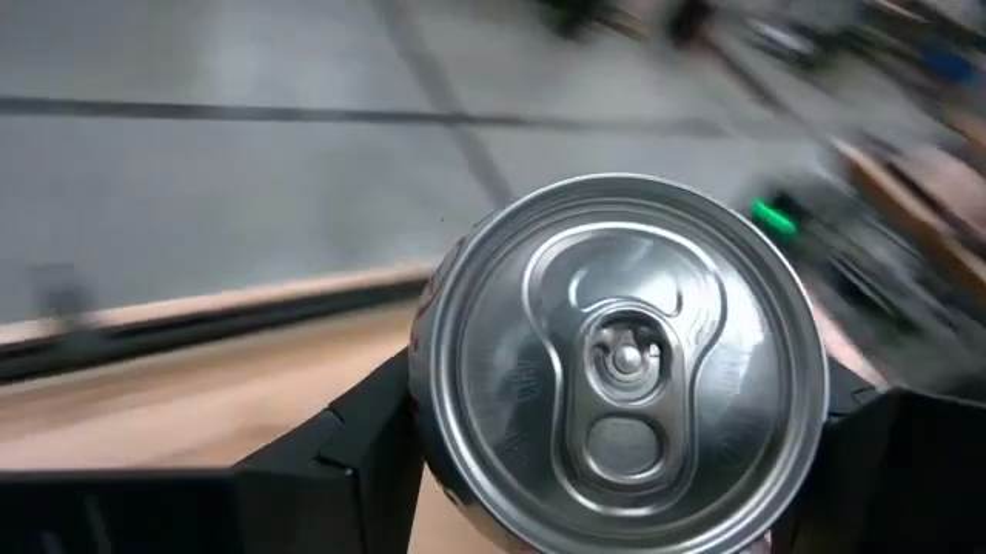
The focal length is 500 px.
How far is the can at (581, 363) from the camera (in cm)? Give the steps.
Actual size ≈ 6.5 cm
Edge pixels: (410, 363), (825, 363)
Apparent size = 825 - 410 = 415 px
Depth = focal length × actual size / apparent size = 500 × 6.5 / 415 = 7.8 cm
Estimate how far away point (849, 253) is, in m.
2.429
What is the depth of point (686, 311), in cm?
8.0
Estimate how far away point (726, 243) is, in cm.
8.4
